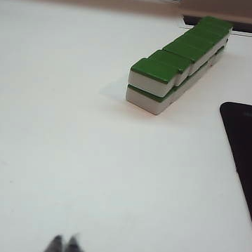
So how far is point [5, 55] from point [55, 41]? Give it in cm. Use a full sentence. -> The 3D distance between point [5, 55] and point [55, 41] comes to 8.3 centimetres.
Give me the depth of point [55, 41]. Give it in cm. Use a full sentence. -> From the viewpoint of this photo, point [55, 41] is 45.8 centimetres away.
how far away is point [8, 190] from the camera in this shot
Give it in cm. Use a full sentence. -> From where the picture was taken, point [8, 190] is about 24.2 centimetres away.
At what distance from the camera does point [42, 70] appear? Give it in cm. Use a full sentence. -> In camera coordinates, point [42, 70] has a depth of 39.0 centimetres.
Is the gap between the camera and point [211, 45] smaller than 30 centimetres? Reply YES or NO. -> NO.
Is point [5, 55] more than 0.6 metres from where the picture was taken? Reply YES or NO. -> NO.
